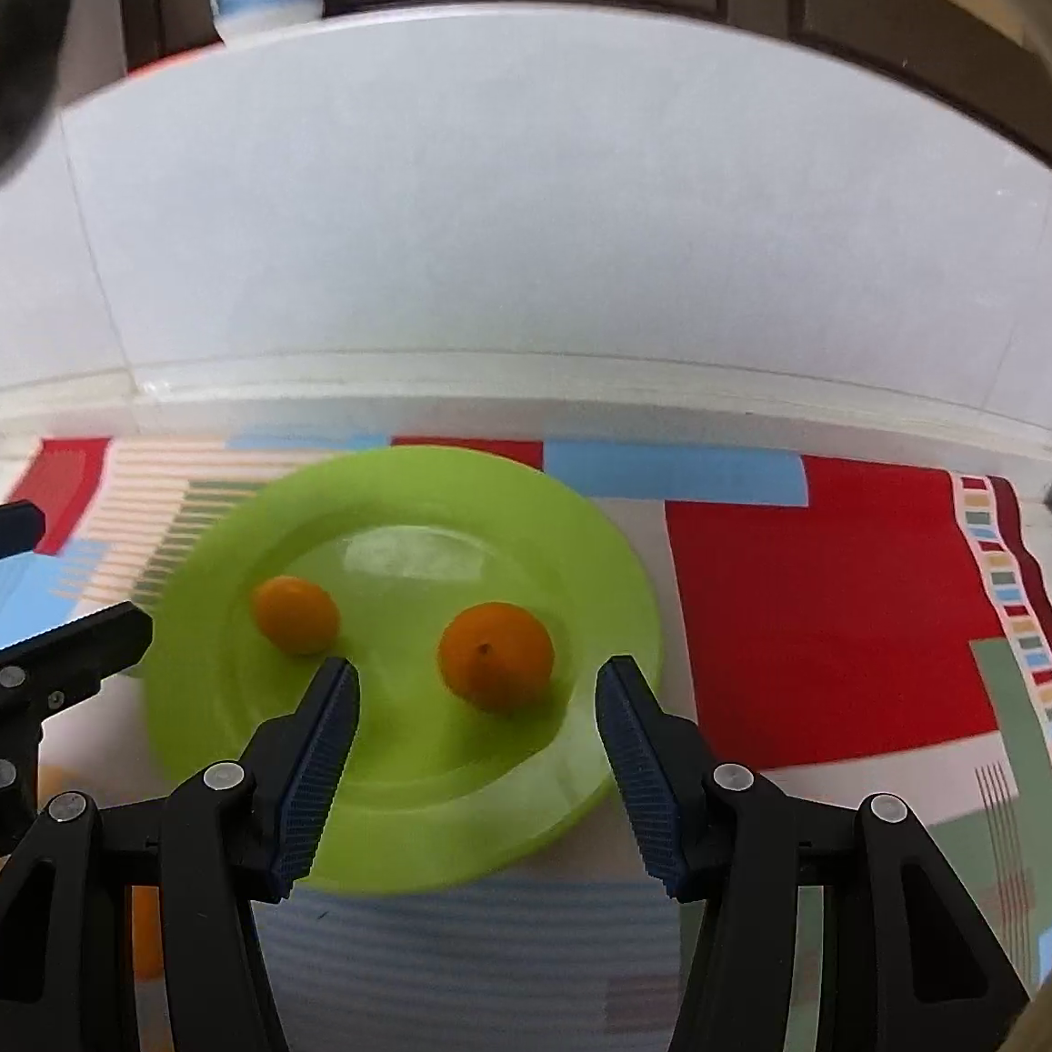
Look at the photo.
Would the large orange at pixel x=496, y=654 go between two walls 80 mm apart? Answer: yes
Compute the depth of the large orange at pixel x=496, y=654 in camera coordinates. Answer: about 189 mm
